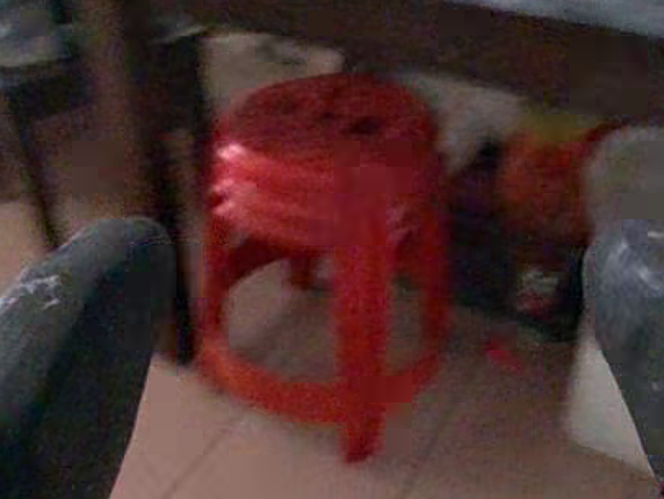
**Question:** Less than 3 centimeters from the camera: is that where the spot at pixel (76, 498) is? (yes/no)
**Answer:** no

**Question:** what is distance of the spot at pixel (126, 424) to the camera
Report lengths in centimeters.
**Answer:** 8 centimeters

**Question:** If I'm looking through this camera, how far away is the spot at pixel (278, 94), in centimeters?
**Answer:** 87 centimeters

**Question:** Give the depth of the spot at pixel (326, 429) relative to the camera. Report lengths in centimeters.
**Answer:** 102 centimeters

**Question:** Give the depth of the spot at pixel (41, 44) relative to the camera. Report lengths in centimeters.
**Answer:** 104 centimeters

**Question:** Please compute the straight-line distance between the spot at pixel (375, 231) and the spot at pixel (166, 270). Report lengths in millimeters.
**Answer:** 700 millimeters

